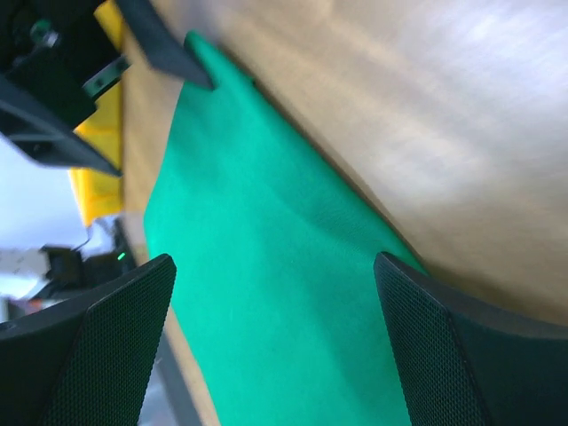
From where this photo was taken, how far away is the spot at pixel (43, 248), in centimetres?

Roughly 52.3 cm.

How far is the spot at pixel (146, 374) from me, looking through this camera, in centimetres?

The camera is 12.1 cm from the spot at pixel (146, 374).

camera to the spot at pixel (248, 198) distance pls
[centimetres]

Depth: 22.5 cm.

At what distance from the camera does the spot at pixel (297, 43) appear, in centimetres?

Depth: 17.9 cm.

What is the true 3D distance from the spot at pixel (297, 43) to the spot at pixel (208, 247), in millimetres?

Around 172 mm, point to point.

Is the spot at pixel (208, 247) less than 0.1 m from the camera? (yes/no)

No.

